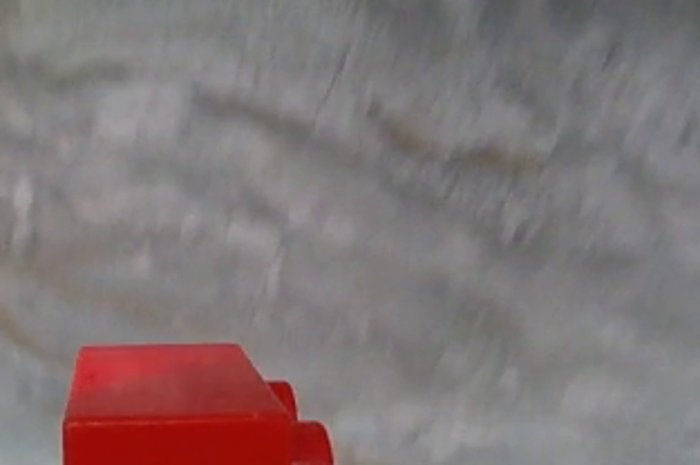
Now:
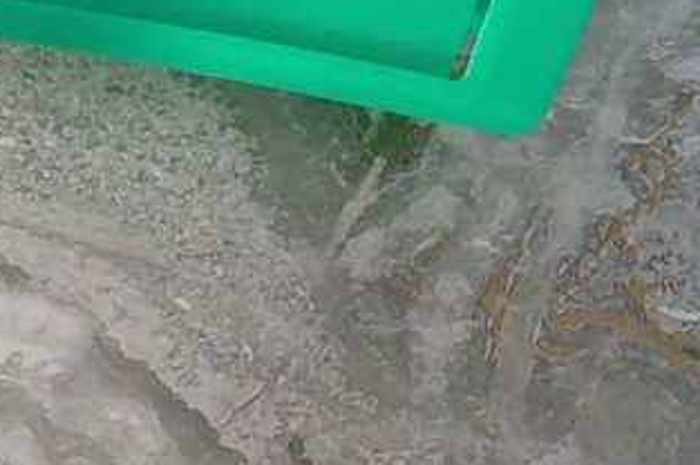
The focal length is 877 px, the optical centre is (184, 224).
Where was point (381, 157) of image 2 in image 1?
out of view
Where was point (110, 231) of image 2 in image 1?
[179, 12]
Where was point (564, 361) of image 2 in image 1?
out of view
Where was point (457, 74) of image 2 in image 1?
out of view
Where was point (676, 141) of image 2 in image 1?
out of view
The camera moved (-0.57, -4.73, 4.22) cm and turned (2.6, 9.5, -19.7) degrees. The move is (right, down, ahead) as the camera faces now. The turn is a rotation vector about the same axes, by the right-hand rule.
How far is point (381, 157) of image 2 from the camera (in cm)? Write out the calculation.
Same point in image 1: out of view, so can't triangulate
Depth by eye ~ 17.2 cm
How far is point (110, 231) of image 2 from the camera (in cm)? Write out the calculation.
Same point in image 1: (179, 12)
Lens distortion: small
Without the rotation = (179, 12) rotated by (-2.6, -9.5, 19.7) degrees = (101, 37)
Shift in y = 37 - 231 = -194 px
Pixels from centre = 37 - 224 = -187 px
Depth = (focal length * move down - pixels from centre * move ahead) / shift = (877 * (-4.73) - (-187) * 4.22) / (-194) = (-4148.21 - (-789.14)) / (-194) = -3359.07 / (-194) = 17.3 cm
